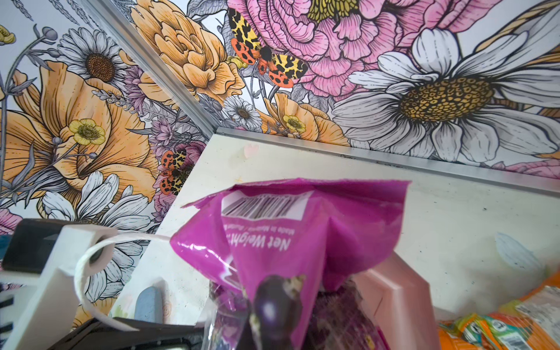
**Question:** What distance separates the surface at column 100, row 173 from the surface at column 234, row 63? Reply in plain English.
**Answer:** Close to 16.6 inches.

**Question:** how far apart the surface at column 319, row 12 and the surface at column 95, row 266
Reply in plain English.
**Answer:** Straight line: 13.9 inches.

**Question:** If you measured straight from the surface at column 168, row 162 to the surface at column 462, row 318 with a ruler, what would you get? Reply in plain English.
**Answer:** My estimate is 29.3 inches.

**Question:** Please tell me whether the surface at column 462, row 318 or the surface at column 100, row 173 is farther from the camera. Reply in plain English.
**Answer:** That would be the surface at column 100, row 173.

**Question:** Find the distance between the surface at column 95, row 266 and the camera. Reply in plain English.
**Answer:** I'd estimate 5.7 inches.

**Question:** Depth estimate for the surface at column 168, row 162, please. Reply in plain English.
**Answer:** It's about 25.1 inches away.

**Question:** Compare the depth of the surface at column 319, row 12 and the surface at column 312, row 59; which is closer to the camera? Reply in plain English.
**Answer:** The surface at column 319, row 12, I think.

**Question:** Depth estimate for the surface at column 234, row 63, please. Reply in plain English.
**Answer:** Roughly 16.3 inches from the viewpoint.

